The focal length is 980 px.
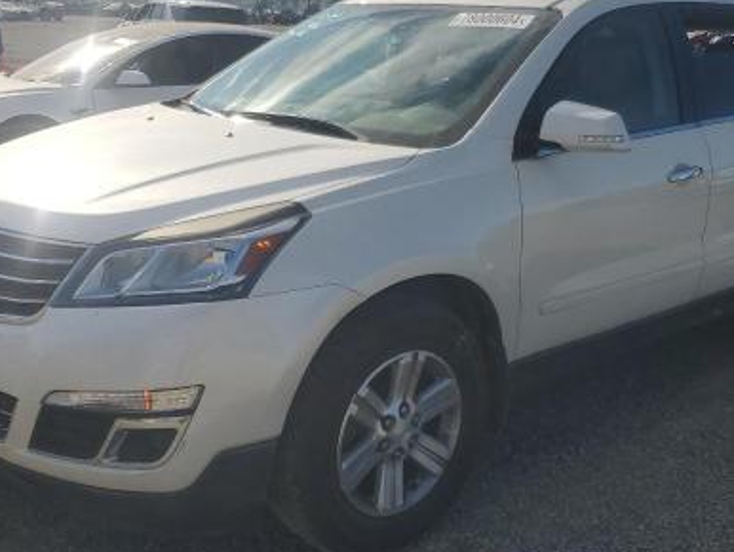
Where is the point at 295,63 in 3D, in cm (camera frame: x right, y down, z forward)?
(-30, -91, 419)

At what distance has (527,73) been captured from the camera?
3.43 m

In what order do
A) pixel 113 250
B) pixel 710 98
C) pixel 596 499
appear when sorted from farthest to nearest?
pixel 710 98
pixel 596 499
pixel 113 250

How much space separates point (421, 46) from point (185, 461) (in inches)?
75.9

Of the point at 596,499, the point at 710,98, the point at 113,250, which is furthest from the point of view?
the point at 710,98

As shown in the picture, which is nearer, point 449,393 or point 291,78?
point 449,393

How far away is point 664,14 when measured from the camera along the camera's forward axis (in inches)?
159

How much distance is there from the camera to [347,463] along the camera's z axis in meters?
2.98

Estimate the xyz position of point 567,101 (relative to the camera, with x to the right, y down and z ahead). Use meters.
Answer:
(0.70, -0.61, 3.36)

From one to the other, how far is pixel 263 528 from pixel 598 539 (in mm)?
1119

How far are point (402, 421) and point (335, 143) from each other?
3.18ft

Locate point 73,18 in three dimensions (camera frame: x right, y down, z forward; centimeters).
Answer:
(-2367, -2083, 7972)

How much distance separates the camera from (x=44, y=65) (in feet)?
29.1

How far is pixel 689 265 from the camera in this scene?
404 centimetres

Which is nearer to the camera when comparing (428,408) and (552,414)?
(428,408)

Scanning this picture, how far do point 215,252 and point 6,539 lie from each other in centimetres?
126

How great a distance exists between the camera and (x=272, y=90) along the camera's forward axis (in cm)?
404

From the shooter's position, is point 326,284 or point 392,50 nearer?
point 326,284

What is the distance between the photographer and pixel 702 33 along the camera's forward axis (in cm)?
420

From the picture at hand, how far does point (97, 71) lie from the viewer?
830 cm

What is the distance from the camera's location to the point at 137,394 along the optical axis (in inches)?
104

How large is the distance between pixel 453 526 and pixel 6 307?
5.26ft

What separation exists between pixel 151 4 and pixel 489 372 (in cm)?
1938
